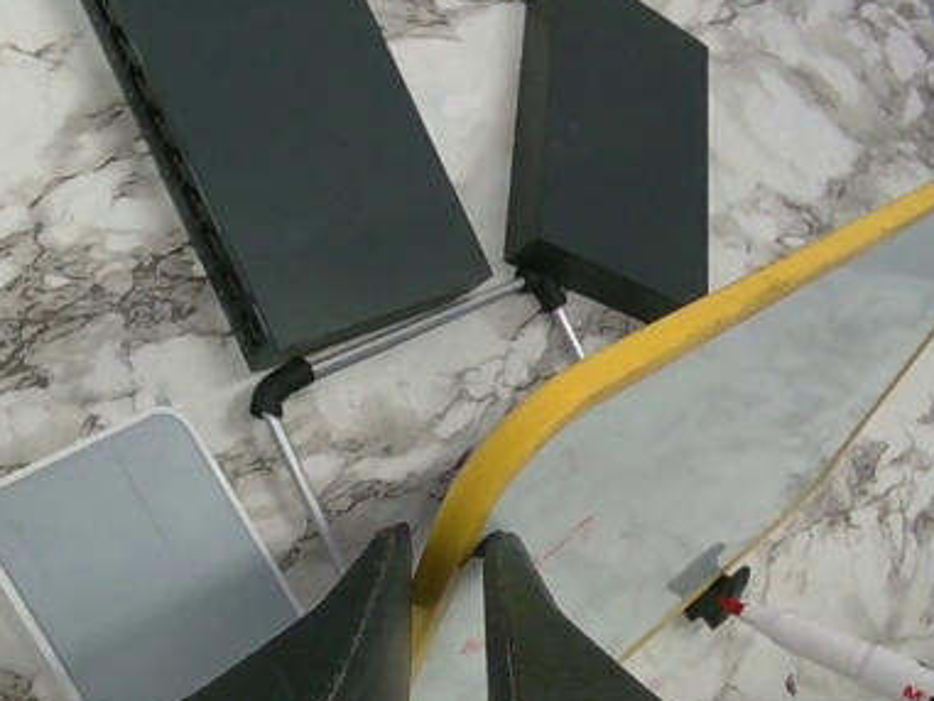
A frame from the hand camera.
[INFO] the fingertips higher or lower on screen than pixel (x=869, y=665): higher
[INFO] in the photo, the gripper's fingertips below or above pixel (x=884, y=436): below
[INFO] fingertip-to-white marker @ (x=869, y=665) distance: 10.3 centimetres
